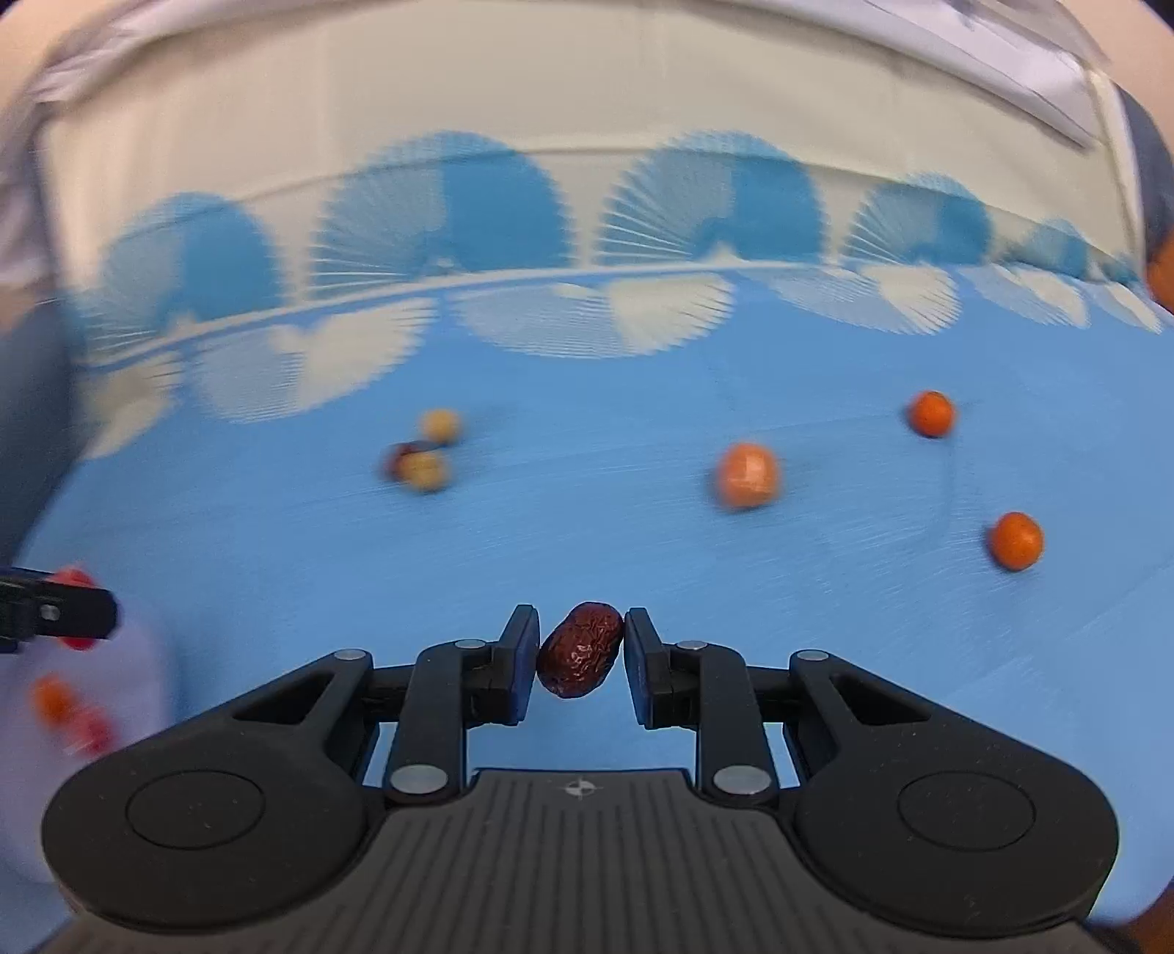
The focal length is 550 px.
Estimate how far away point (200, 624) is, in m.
0.279
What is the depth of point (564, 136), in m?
0.468
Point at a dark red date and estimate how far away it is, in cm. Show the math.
Position in the image: (580, 650)
Edges: (556, 627), (608, 673)
Span in the image = sqrt((608 - 556)^2 + (673 - 627)^2) = 69 px
Actual span ≈ 1.7 cm
Depth = focal length * actual span / span in the image = 550 * 1.7 / 69 = 13.6 cm
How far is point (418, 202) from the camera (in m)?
0.480
